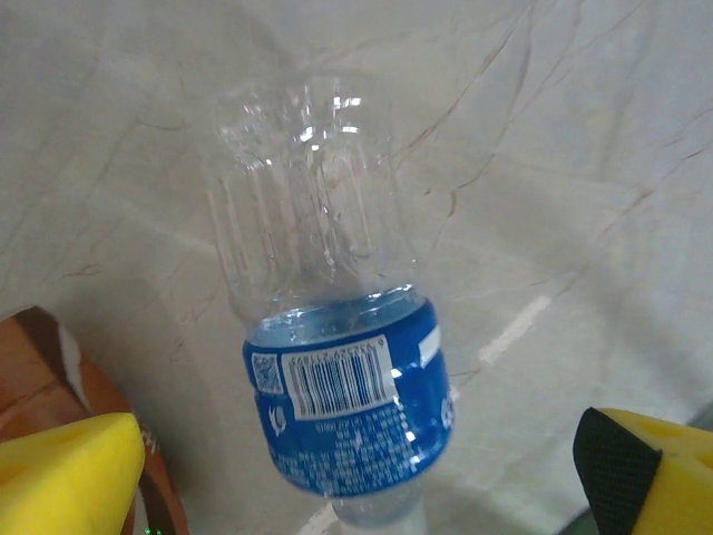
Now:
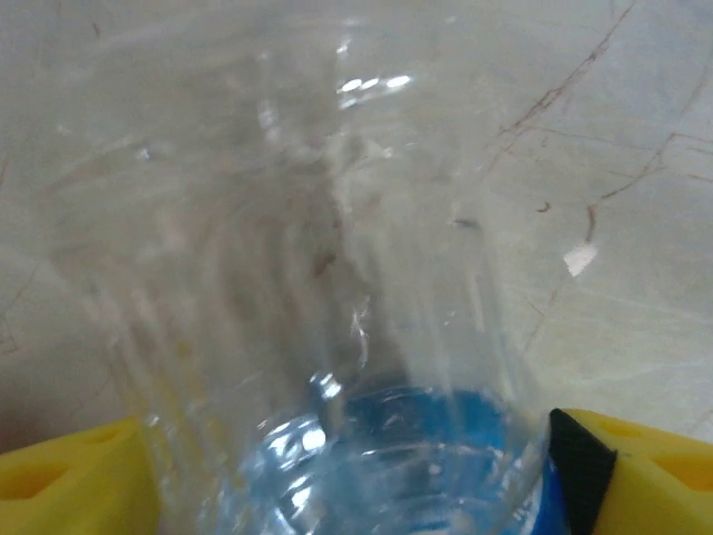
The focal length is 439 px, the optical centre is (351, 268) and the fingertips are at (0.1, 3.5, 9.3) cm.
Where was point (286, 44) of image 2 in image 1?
[314, 84]
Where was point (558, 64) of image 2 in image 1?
[432, 114]
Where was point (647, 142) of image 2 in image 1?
[480, 157]
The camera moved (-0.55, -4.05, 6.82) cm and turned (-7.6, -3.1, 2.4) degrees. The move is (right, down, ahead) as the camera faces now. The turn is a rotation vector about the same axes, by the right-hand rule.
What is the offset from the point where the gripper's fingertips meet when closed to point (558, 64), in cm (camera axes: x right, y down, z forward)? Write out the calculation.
Match in image 1: (432, 114)
Lens distortion: small
With the camera's turn undone = (432, 114) rotated by (7.6, 3.1, -2.4) degrees = (454, 39)
Disparity in x = 454 − 558 = -104 px
Pixels from centre = 454 − 351 = 103 px
Depth = (focal length × move right − pixels from centre × move ahead) ÷ disparity = (439 × (-0.55) − 103 × 6.82) ÷ (-104) = (-241.45 − 702.46) ÷ (-104) = -943.91 ÷ (-104) = 9.1 cm
Right of the camera = (x − centre x) × depth ÷ focal length = (558 − 351) × 9.1 ÷ 439 = 4.3 cm
Down from the camera = (y − centre y) × depth ÷ focal length = (64 − 268) × 9.1 ÷ 439 = -4.2 cm
Offset = (right, down, depth) − fingertips = (4.3, -4.2, 9.1) − (0.1, 3.5, 9.3) = (4.2, -7.7, -0.2) cm
Would the fingertips close on that exact spot? no
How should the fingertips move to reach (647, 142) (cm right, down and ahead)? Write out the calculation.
Match in image 1: (480, 157)
Lens distortion: small
With the camera's turn undone = (480, 157) rotated by (7.6, 3.1, -2.4) degrees = (506, 84)
Disparity in x = 506 − 647 = -141 px
Pixels from centre = 506 − 351 = 155 px
Depth = (focal length × move right − pixels from centre × move ahead) ÷ disparity = (439 × (-0.55) − 155 × 6.82) ÷ (-141) = (-241.45 − 1057.1) ÷ (-141) = -1298.55 ÷ (-141) = 9.2 cm
Right of the camera = (x − centre x) × depth ÷ focal length = (647 − 351) × 9.2 ÷ 439 = 6.2 cm
Down from the camera = (y − centre y) × depth ÷ focal length = (142 − 268) × 9.2 ÷ 439 = -2.6 cm
Offset = (right, down, depth) − fingertips = (6.2, -2.6, 9.2) − (0.1, 3.5, 9.3) = (6.1, -6.1, -0.1) cm
Would the fingertips close on that exact spot? no
